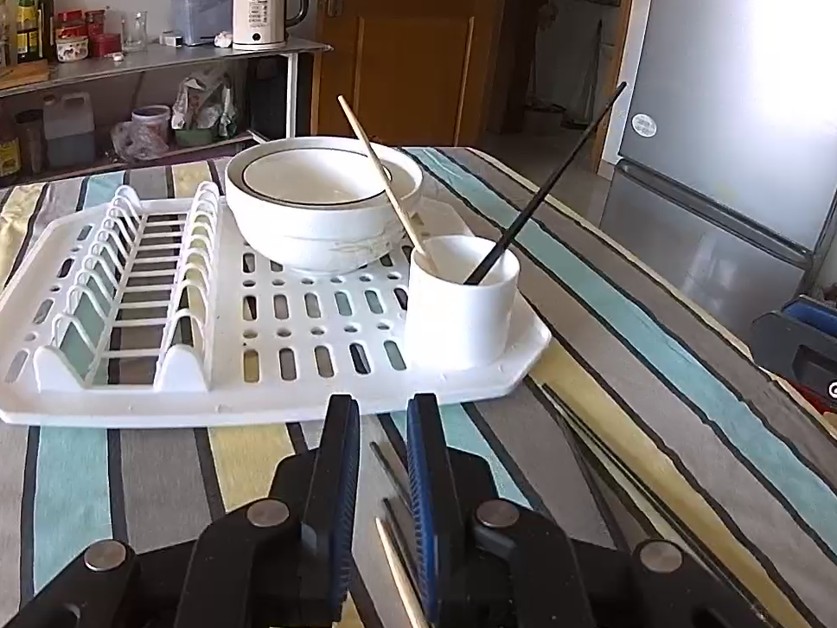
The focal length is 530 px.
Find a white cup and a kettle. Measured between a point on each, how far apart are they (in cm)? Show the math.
White cup: at (454, 324), depth ≈ 31.4 cm
Kettle: at (262, 20), depth ≈ 126.5 cm
Gap across the image ≈ 78.9 cm
Depth gap = 126.5 - 31.4 = 95.1 cm
Straight-line distance = √(gap across the image² + depth gap²) = √(78.9² + 95.1²) = 123.6 cm
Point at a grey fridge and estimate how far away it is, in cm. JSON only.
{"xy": [766, 35], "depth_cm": 71.6}
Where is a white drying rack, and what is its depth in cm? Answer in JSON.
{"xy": [137, 313], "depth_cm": 35.2}
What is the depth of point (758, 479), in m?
0.265
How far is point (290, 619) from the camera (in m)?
0.067
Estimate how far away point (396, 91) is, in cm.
176.3
